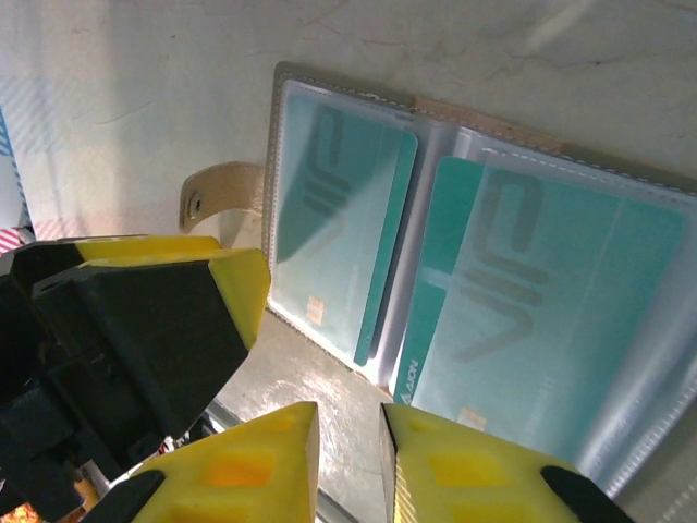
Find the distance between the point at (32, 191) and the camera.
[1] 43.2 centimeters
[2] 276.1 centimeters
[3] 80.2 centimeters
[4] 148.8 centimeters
[1]
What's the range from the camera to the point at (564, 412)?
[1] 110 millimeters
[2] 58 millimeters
[1]
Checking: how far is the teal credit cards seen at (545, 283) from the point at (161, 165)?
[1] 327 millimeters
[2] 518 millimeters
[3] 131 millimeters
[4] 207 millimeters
[4]
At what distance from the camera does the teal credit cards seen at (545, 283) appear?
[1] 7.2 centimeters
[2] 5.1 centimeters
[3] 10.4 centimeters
[3]
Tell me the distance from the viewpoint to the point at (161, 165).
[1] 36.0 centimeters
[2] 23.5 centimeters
[2]
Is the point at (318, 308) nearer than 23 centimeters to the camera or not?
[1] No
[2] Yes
[2]
